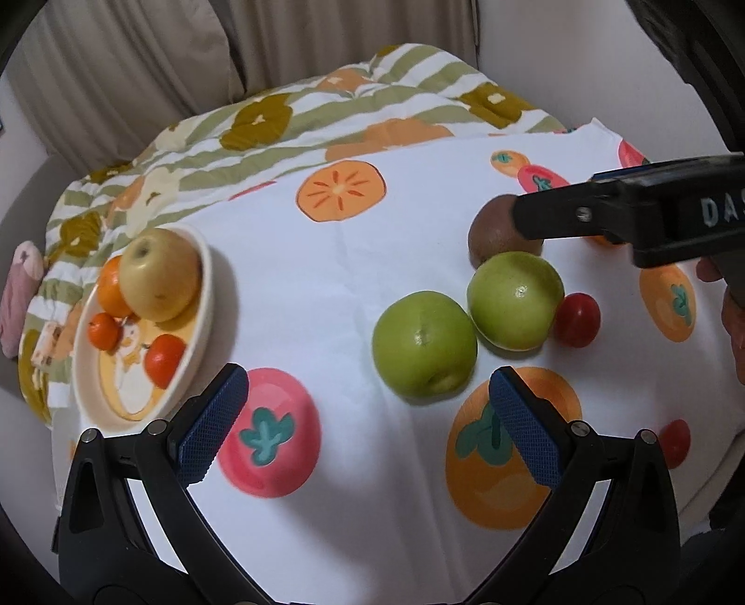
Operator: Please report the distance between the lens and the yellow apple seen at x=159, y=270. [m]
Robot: Close to 0.161 meters.
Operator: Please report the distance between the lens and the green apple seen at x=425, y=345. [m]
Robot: Close to 0.121 meters.
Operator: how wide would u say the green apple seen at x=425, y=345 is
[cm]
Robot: The green apple seen at x=425, y=345: about 5.0 centimeters.
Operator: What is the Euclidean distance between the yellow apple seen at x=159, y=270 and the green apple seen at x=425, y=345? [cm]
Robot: It's about 17.9 centimeters.
